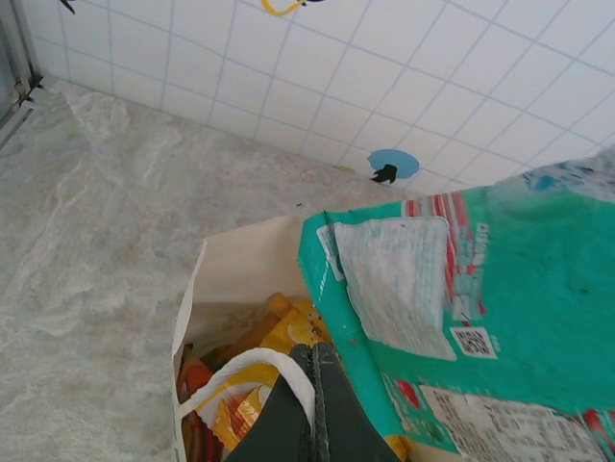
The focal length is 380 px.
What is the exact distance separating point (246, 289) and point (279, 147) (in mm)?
413

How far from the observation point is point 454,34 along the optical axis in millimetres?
453

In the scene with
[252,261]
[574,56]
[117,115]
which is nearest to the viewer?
[252,261]

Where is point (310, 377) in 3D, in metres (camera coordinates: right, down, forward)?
(0.001, 0.029, 0.075)

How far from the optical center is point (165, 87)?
0.55 m

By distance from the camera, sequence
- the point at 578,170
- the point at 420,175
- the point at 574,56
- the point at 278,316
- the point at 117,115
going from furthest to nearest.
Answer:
the point at 420,175
the point at 117,115
the point at 574,56
the point at 278,316
the point at 578,170

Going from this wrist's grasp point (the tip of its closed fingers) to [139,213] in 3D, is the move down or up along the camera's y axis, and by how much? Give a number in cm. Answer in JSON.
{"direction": "up", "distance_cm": 5.7}

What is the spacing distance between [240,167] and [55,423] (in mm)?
369

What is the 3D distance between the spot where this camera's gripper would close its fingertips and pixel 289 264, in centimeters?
14.6

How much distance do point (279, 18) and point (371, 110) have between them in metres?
0.18

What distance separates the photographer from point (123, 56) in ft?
1.69

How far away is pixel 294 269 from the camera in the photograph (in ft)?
0.81

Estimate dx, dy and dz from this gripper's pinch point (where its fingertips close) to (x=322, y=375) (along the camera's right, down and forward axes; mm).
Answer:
(2, -5, -22)

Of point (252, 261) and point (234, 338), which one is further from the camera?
point (234, 338)

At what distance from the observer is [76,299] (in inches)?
15.30

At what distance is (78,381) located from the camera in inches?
13.88

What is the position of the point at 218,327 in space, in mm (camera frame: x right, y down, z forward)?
(-66, 71, 282)

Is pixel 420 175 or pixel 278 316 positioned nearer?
pixel 278 316

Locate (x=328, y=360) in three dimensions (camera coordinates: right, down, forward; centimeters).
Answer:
(0.5, 2.7, 8.1)

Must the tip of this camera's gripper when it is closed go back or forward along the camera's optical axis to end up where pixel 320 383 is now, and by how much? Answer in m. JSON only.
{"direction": "back", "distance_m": 0.024}

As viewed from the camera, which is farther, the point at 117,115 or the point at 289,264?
the point at 117,115

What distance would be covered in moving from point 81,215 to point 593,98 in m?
0.68

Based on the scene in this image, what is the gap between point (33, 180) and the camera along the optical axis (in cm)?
43.9

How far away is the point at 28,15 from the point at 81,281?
0.36 meters

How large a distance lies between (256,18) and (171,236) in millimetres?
286

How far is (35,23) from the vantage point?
487 mm

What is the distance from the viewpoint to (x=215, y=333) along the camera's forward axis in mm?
283
